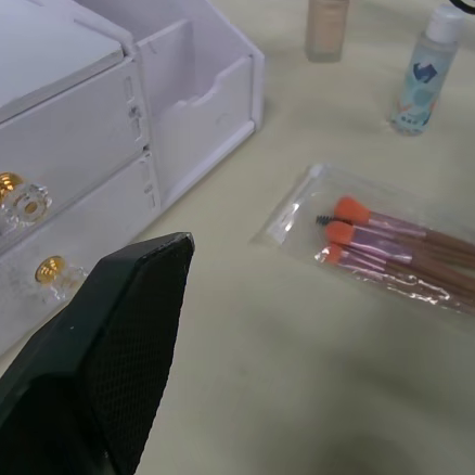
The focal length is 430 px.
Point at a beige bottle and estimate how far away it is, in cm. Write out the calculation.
Location: (328, 22)
Edge pixels: (306, 23), (345, 28)
Span in pixels = √((345 - 306)² + (28 - 23)²) = 39 px
Actual span ≈ 3.8 cm
Depth = focal length · actual span / span in pixels = 430 · 3.8 / 39 = 41.9 cm
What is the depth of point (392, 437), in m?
0.201
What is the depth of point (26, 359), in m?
0.056
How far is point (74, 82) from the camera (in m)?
0.177
